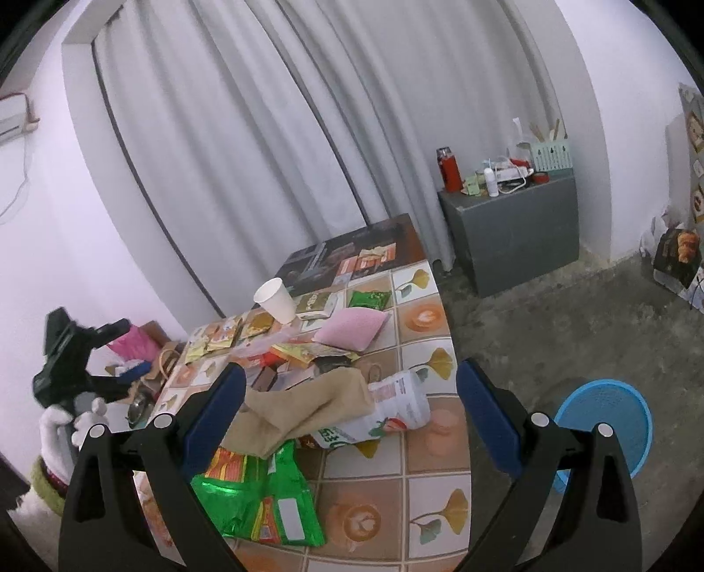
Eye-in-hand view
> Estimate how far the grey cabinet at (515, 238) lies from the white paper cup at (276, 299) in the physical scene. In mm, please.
863 millimeters
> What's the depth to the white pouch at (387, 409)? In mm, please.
242 millimeters
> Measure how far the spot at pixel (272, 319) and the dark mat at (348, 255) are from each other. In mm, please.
359 millimeters
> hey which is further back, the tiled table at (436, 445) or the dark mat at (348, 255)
the dark mat
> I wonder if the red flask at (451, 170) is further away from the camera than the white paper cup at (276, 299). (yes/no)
yes
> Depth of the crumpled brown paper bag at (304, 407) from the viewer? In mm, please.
253 millimeters
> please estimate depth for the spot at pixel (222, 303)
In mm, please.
1429 millimeters
